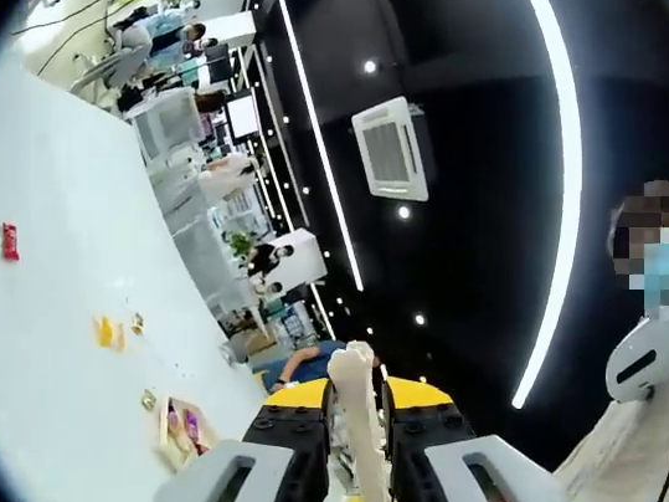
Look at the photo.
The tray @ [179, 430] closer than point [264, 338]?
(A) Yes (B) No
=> (A)
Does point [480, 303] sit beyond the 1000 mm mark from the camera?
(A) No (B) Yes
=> (B)
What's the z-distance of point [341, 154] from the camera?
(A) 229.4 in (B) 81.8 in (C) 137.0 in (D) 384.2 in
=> (C)
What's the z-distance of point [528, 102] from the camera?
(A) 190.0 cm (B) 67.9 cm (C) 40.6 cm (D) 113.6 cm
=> (D)
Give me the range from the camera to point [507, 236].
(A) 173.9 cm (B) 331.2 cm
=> (A)
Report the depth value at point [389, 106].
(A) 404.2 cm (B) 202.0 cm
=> (B)
